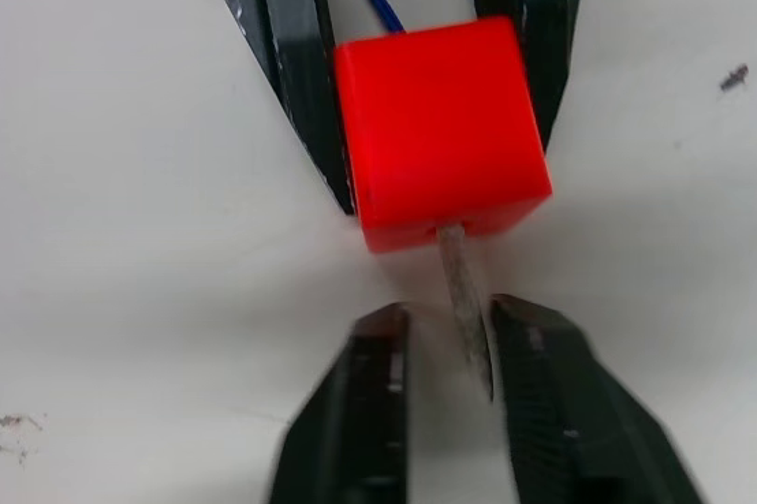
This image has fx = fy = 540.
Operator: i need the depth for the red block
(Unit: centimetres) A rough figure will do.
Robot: I'd estimate 8 cm.
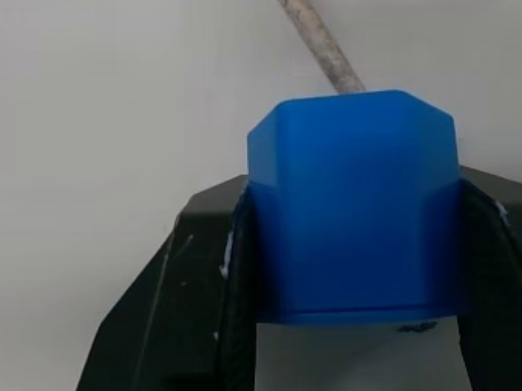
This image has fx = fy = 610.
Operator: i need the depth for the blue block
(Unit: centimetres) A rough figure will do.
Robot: I'd estimate 8 cm.
